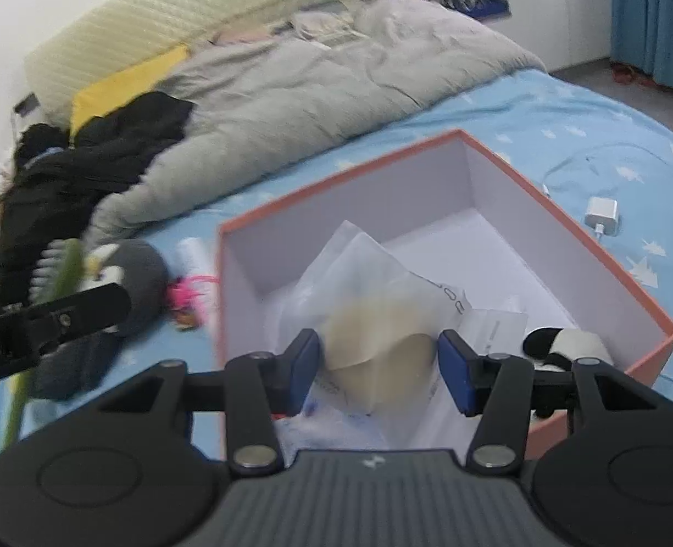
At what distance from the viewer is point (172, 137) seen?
0.839m

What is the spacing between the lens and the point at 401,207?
1.584ft

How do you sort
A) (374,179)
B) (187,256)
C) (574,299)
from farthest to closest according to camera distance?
(187,256)
(374,179)
(574,299)

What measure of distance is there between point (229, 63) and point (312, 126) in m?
0.552

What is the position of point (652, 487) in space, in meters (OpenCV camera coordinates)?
(0.044, 0.033, 0.040)

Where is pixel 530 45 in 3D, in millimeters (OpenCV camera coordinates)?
(912, -1081, 1558)

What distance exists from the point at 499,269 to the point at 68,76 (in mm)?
2112

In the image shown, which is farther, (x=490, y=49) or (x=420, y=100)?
(x=490, y=49)

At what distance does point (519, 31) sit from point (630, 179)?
1.513m

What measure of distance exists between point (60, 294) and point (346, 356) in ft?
1.680

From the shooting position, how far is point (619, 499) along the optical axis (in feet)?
0.132

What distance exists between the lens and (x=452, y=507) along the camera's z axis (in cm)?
4.7

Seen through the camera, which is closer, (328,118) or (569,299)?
(569,299)

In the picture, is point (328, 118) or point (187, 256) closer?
point (187, 256)

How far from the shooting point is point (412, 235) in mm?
503

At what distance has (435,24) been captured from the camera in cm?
91.8

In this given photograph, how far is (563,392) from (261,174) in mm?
681

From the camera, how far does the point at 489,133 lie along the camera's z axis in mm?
613

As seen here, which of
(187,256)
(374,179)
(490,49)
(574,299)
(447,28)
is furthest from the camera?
(447,28)

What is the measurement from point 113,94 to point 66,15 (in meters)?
0.587

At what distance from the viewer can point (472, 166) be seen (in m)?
0.445

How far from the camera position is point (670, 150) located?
0.449 metres

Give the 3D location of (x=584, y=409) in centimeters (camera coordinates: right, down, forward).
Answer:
(4.6, 2.7, 6.4)
